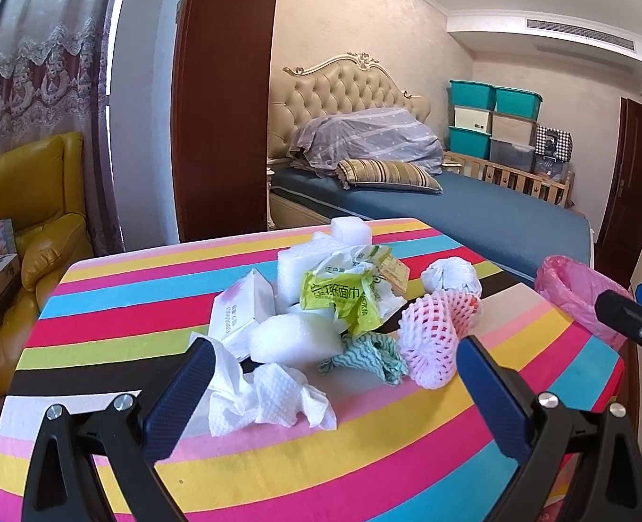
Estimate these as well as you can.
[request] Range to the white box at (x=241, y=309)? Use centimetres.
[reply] approximately 27.8 cm
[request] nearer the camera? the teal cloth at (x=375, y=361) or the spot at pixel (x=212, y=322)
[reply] the teal cloth at (x=375, y=361)
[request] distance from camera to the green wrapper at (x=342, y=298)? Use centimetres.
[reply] approximately 24.6 cm
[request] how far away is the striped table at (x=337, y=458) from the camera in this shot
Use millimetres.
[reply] approximately 193 mm
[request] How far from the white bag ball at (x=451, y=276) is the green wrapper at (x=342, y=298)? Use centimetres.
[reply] approximately 20.1 cm
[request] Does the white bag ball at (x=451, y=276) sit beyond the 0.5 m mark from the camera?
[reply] no
